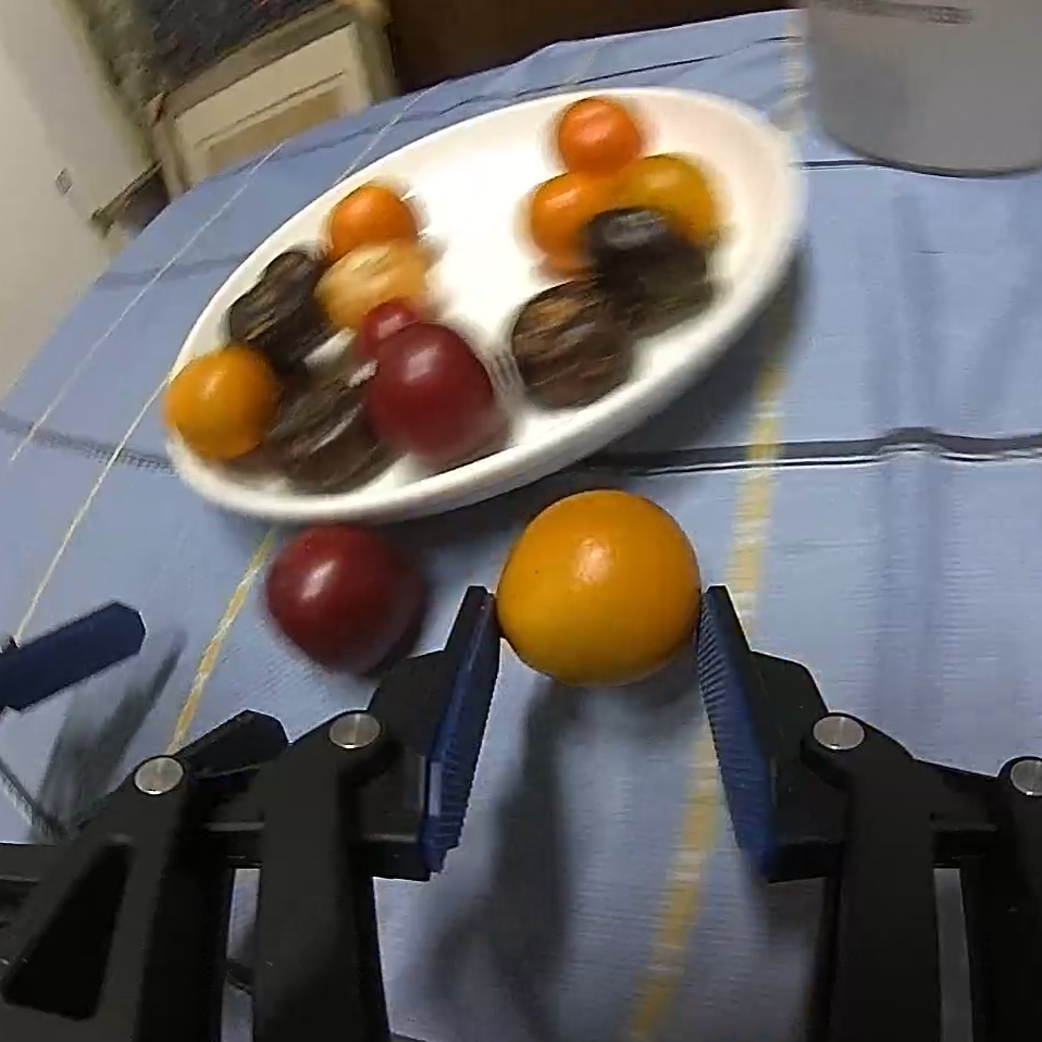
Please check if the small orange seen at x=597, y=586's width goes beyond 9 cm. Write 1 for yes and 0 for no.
0
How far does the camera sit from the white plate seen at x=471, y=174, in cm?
about 32.4 cm
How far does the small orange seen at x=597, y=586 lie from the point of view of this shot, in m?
about 0.111 m
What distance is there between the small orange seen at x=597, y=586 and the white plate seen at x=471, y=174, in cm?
about 27.5 cm
